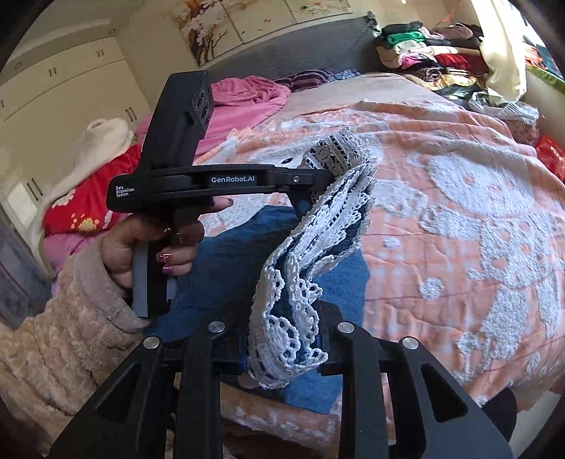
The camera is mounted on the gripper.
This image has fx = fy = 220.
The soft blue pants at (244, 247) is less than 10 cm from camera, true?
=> no
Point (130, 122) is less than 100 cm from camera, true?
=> no
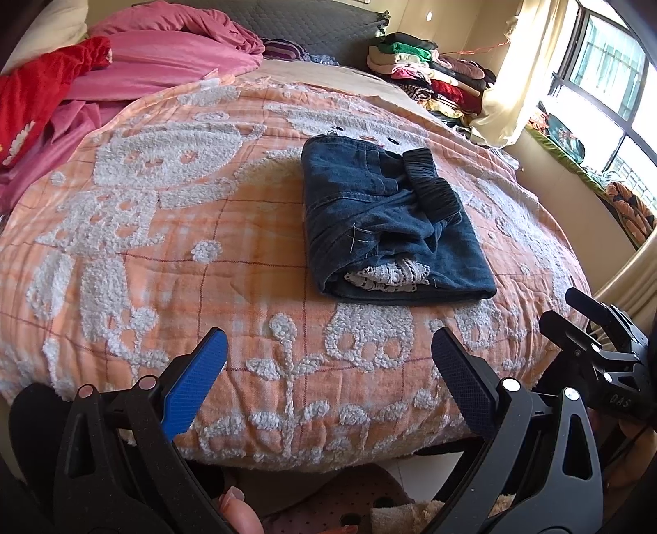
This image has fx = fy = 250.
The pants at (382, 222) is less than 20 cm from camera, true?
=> yes
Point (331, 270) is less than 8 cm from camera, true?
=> no
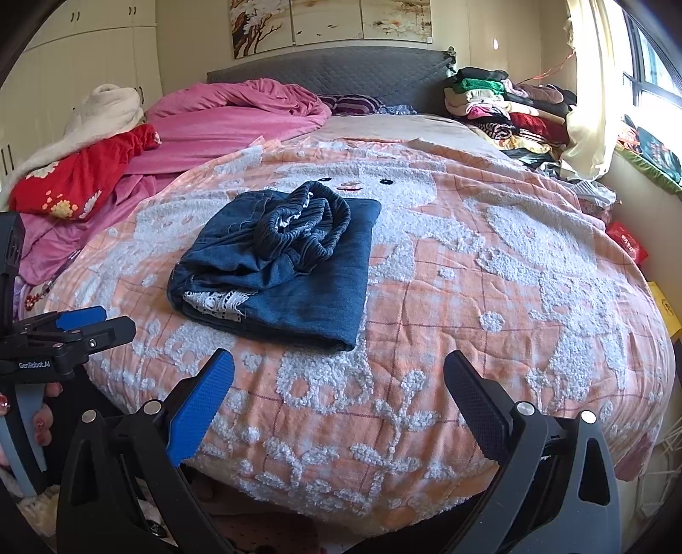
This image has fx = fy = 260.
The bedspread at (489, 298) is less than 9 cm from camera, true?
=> no
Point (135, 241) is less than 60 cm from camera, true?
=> yes
